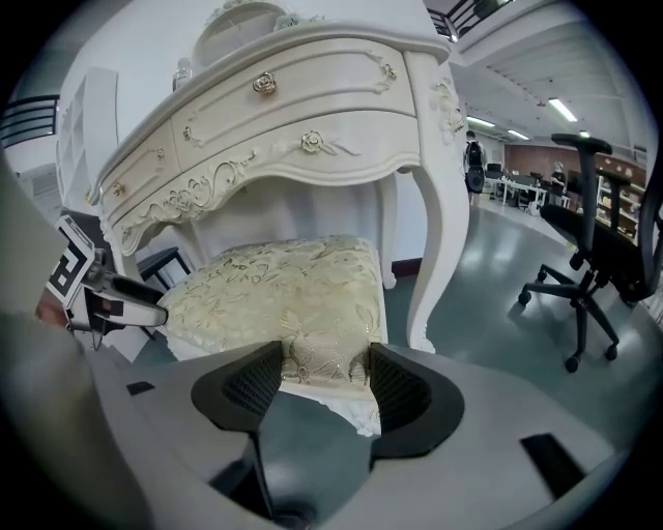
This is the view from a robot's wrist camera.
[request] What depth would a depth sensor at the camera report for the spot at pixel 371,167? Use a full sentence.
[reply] The picture puts the spot at pixel 371,167 at a depth of 7.0 inches.
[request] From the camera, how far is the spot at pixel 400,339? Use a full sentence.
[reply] The distance between the lens and the spot at pixel 400,339 is 19.6 inches.
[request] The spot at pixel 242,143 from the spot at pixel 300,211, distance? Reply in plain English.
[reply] Straight-line distance, the spot at pixel 242,143 to the spot at pixel 300,211: 18.6 inches.
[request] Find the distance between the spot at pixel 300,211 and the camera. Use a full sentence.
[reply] In this image, the depth of the spot at pixel 300,211 is roughly 25.3 inches.
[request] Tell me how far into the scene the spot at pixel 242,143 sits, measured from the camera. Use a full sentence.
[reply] Relative to the camera, the spot at pixel 242,143 sits at a depth of 6.8 inches.
